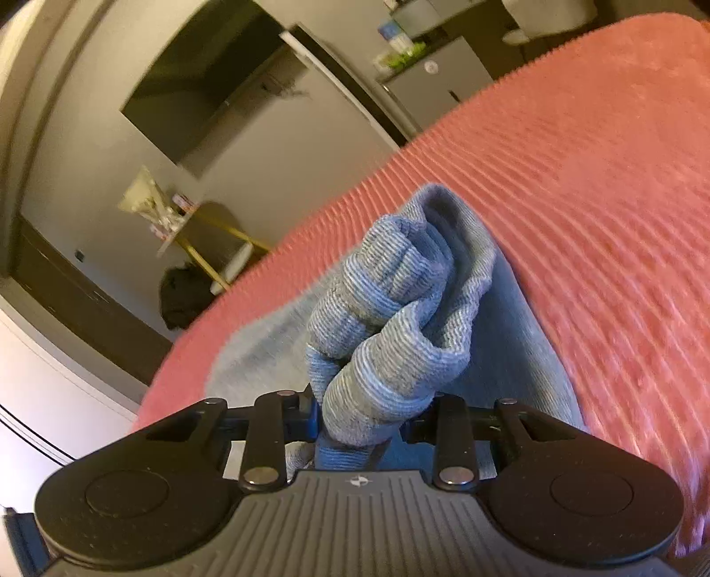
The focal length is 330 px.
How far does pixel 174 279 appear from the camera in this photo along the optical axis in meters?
2.174

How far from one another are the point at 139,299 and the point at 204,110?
5.938 feet

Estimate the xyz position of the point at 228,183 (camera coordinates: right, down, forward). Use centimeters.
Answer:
(-89.1, -80.8, 197.8)

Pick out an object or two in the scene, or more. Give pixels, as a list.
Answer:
- bunched ribbed cuff (391,320)

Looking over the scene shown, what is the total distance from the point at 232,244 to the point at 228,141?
76.3 centimetres

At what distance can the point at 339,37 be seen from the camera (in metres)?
1.356

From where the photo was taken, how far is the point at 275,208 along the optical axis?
211.2 cm

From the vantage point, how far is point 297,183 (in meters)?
2.008

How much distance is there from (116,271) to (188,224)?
3.129ft

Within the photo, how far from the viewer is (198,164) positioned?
1.861 m

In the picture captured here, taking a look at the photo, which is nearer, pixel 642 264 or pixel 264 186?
pixel 642 264

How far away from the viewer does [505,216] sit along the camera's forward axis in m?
0.281

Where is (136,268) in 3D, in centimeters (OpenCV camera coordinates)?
(-189.9, -30.2, 229.9)

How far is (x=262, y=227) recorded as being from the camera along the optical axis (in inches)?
86.46

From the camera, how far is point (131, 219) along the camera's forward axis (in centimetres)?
201.5

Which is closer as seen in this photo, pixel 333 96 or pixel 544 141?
pixel 544 141

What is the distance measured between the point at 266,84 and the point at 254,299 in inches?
65.21

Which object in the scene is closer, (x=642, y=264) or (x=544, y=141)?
(x=642, y=264)
